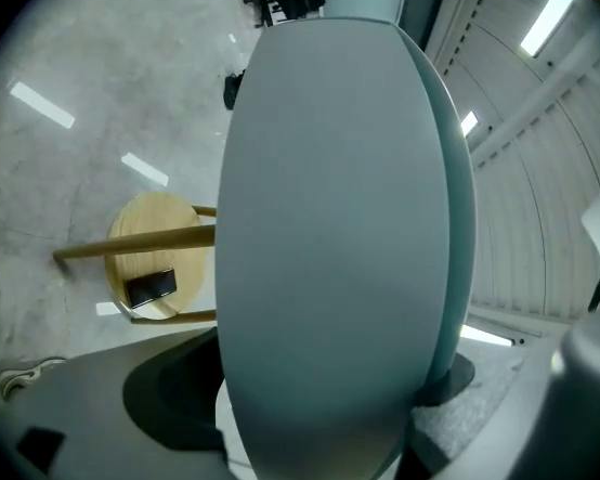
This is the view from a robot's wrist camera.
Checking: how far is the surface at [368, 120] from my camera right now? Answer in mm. 61 mm
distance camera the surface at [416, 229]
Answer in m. 0.058 m
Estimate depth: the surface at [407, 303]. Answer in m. 0.058 m
